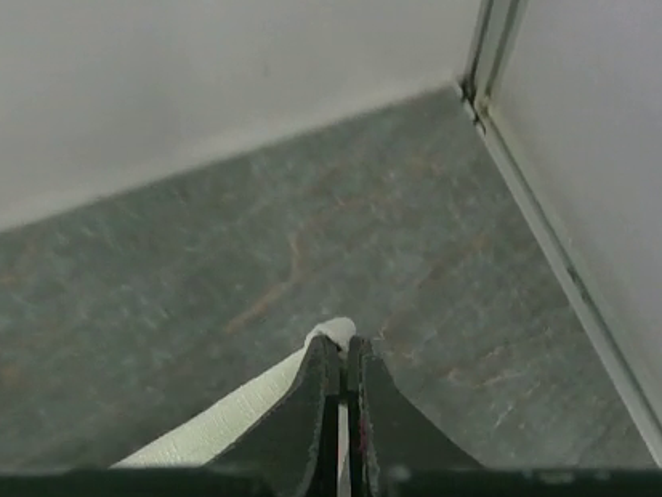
Tell me how far into the scene the spot at pixel (481, 311) sits, measured from the camera. 53.7 cm
Tell me how far into the scene the spot at pixel (646, 456) sits, measured from the camera. 48.3 cm
Tell me how far into the scene the spot at pixel (143, 66) sits, measured from the camera. 49.7 cm
Tell me how far into the scene the spot at pixel (122, 20) sits, measured from the camera. 45.2 cm
Tell me how far into the scene the spot at pixel (234, 31) sits, measured from the camera. 49.7 cm
